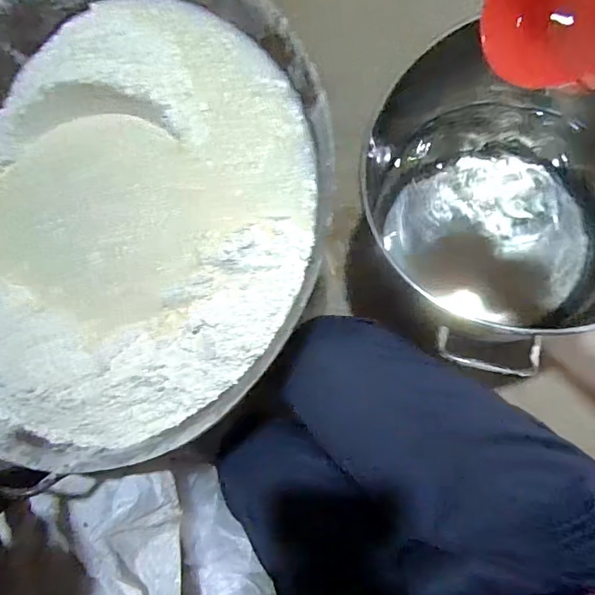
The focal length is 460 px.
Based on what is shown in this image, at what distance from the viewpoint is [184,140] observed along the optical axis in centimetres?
46.6

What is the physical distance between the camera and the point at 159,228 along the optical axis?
0.454 metres

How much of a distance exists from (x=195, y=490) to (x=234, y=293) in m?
0.322

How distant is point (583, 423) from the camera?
28.85 inches

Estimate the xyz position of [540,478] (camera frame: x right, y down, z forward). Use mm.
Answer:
(220, 165, 419)

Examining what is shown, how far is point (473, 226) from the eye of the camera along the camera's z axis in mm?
792

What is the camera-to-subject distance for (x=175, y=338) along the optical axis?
0.425 meters

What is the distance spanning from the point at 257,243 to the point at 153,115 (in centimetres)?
17.8

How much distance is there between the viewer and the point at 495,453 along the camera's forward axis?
44.0 centimetres

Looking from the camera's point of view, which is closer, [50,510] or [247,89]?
[247,89]

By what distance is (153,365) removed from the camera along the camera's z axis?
417 millimetres

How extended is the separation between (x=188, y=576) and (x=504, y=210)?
724 millimetres

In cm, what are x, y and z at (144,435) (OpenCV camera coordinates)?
(-14.9, 13.4, 42.6)

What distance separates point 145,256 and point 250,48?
0.758 ft

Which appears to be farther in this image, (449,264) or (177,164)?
(449,264)

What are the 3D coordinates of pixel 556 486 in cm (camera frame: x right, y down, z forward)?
(23.1, 17.0, 41.2)

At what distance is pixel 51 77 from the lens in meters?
0.467

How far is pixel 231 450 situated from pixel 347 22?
108.2 cm

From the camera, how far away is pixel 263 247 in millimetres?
421

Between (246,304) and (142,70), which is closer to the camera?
(246,304)

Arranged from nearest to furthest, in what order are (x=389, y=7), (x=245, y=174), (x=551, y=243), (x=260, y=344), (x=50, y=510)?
(x=260, y=344)
(x=245, y=174)
(x=50, y=510)
(x=551, y=243)
(x=389, y=7)

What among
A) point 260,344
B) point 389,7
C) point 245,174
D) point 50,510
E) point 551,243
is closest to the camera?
point 260,344

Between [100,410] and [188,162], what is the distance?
258mm
